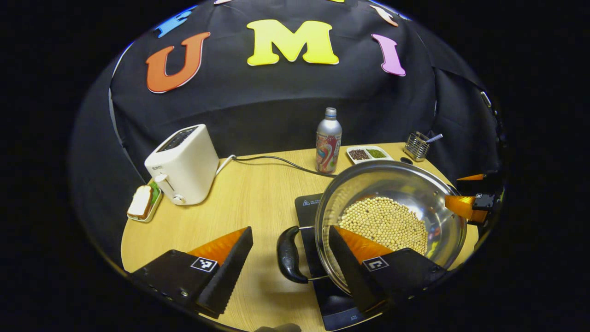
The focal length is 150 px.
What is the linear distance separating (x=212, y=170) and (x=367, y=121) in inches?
26.15

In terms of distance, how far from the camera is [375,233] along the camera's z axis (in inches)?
6.78

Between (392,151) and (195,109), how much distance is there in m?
0.74

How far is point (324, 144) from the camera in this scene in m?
0.32

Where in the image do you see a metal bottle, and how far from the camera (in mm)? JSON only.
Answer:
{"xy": [328, 141], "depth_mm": 308}

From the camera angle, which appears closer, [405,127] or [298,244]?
[298,244]

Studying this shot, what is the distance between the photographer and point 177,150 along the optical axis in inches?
8.36

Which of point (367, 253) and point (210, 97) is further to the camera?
point (210, 97)

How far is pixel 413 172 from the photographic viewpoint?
19.1 centimetres

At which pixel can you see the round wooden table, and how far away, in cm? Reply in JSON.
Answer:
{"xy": [249, 193], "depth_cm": 31.1}

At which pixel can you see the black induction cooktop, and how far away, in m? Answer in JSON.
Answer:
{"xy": [308, 208], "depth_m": 0.238}

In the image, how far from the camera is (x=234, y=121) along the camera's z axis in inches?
19.34

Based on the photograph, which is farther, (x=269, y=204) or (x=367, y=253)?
(x=269, y=204)

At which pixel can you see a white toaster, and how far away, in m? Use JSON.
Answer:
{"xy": [184, 163], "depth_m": 0.224}

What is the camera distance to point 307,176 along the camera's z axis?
13.95 inches

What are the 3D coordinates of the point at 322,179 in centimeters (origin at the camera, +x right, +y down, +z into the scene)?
(6.8, 2.7, 34.4)

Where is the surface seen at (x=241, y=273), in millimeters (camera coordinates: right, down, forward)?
(-79, 179, 161)

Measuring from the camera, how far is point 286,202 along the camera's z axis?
289 mm

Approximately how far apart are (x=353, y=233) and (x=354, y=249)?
0.03 metres

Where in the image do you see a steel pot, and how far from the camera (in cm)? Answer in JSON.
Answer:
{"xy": [415, 184], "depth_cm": 19.5}

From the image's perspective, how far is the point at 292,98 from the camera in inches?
19.11

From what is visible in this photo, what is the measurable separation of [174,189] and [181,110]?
40.0 centimetres
